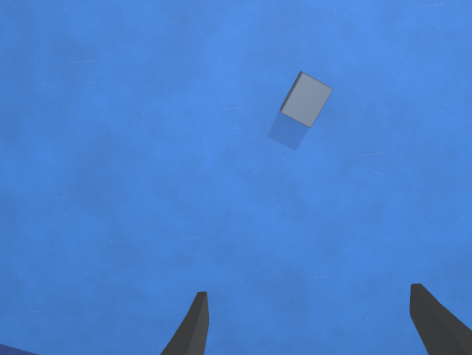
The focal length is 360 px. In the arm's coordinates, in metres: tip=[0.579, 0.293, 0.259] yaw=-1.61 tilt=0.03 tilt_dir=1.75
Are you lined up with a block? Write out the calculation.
Block: at (306, 99)
Going straight down, the gripper lands at: (284, 119)
Offset right in the picture: about 0.020 m
Offset up in the picture: about 0.023 m
Picture right, in the arm's axes = (cos(yaw), sin(yaw)) = (cos(-1.61), sin(-1.61)) = (-0.039, -0.999)
Picture up, in the arm's axes = (-sin(yaw), cos(yaw)) = (0.999, -0.039)
Move = offset right * picture right + offset up * picture up = 0.020 * (-0.039, -0.999) + 0.023 * (0.999, -0.039) = (0.022, -0.021) m
Goal = tip + move = (0.579, 0.293) + (0.022, -0.021) = (0.601, 0.272) m
Distance to move = sqrt(0.022^2 + (-0.021)^2) = 0.030 m
Lined up (within 0.02 m)? 0.030 >= 0.02, so no
